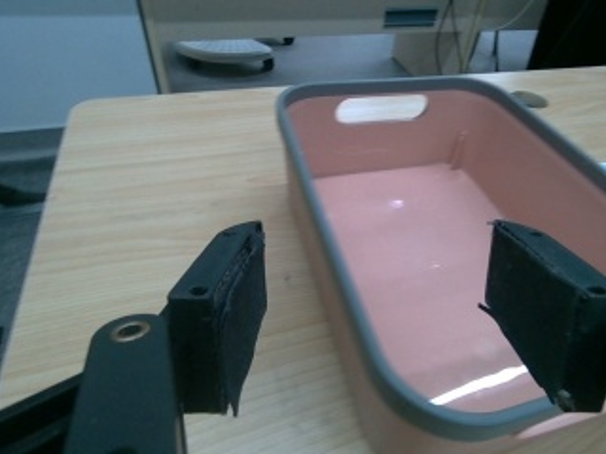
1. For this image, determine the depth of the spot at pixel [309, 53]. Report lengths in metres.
2.060 metres.
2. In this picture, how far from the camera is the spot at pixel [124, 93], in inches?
53.7 inches.
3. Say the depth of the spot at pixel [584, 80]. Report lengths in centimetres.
57.9 centimetres.
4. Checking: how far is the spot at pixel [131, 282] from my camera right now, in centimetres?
28.8 centimetres.
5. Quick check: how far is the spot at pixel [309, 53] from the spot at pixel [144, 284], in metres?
1.997 metres.
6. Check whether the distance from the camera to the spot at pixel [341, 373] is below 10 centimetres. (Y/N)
N.
